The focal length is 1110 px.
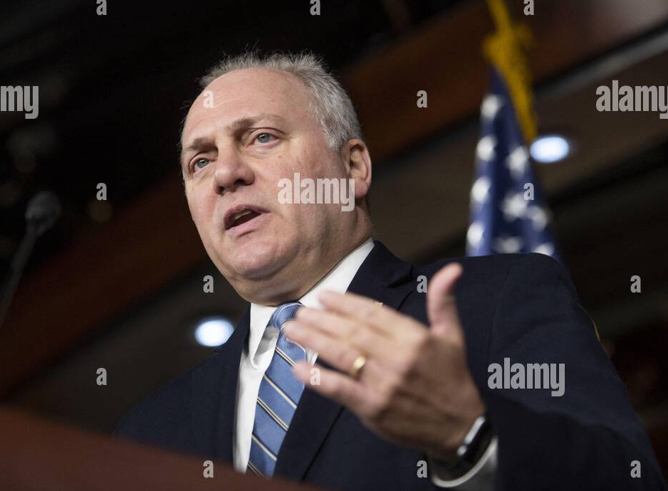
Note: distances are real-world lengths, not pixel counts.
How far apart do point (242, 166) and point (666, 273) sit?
5696 mm

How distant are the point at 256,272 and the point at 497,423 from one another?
761 mm

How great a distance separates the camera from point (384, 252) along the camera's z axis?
6.20 feet

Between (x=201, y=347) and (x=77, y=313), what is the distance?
67 cm

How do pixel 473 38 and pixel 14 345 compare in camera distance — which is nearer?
pixel 473 38

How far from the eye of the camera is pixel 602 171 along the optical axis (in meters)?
4.85

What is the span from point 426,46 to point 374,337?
12.1 feet

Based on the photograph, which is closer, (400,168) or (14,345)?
(400,168)

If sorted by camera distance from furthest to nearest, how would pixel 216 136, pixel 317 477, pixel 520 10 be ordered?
pixel 520 10
pixel 216 136
pixel 317 477

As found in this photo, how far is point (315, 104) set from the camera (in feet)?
6.87

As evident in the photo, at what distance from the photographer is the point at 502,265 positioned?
1655mm

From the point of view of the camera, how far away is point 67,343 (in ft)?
18.5

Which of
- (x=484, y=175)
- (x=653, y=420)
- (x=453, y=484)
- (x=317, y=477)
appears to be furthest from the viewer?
(x=653, y=420)

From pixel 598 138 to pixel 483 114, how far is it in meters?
0.69

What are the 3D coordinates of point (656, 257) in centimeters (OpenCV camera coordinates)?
(201, 8, 697)

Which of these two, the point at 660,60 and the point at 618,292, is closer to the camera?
the point at 660,60

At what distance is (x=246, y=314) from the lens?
193cm

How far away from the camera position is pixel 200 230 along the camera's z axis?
195cm

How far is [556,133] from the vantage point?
447cm

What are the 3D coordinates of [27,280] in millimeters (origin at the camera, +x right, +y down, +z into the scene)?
(-1657, 187, 5978)

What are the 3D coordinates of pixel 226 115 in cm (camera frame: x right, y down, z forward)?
(-19, -23, 199)

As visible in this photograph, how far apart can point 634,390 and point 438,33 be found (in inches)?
140

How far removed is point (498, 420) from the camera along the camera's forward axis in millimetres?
1117
